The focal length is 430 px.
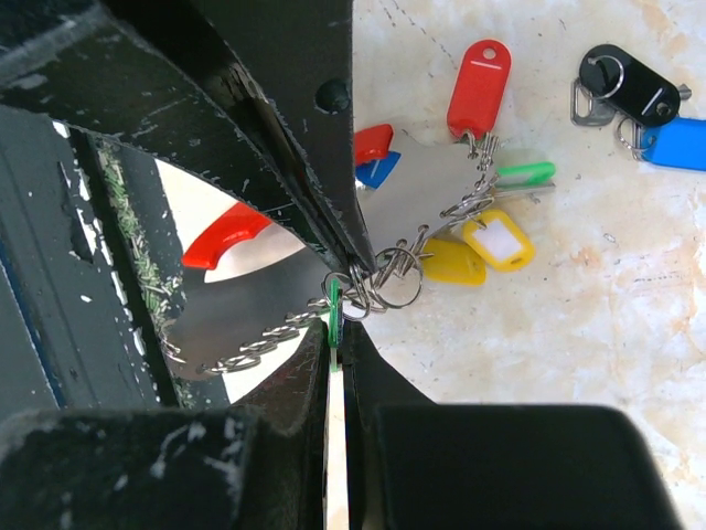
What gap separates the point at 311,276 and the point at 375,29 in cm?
12.5

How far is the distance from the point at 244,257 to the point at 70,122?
15.9 centimetres

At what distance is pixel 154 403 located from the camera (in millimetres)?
258

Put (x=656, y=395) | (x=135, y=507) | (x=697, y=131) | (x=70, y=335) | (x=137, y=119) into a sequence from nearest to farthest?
(x=135, y=507), (x=137, y=119), (x=697, y=131), (x=656, y=395), (x=70, y=335)

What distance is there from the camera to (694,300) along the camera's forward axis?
0.22 m

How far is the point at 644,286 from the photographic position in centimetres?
21.8

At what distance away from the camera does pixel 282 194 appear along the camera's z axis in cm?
10.6

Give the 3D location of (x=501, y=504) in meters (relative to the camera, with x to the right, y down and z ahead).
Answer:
(0.011, 0.017, 0.030)

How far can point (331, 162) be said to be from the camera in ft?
0.33

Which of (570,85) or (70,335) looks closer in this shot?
(570,85)

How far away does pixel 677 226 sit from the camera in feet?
0.69

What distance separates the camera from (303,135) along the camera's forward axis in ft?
0.30

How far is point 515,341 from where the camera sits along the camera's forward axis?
0.23m

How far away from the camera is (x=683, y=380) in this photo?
227 mm

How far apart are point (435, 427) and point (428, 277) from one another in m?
0.20

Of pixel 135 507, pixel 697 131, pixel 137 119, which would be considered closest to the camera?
pixel 135 507

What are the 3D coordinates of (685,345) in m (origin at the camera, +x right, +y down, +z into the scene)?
(0.173, 0.040, 0.223)

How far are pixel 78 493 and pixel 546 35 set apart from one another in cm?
23.6

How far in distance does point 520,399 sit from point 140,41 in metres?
0.24

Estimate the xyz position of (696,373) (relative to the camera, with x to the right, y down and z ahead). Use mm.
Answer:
(181, 55, 225)

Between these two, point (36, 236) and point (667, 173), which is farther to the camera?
point (36, 236)

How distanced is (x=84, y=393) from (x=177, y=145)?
9.62 inches

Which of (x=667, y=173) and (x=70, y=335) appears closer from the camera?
(x=667, y=173)
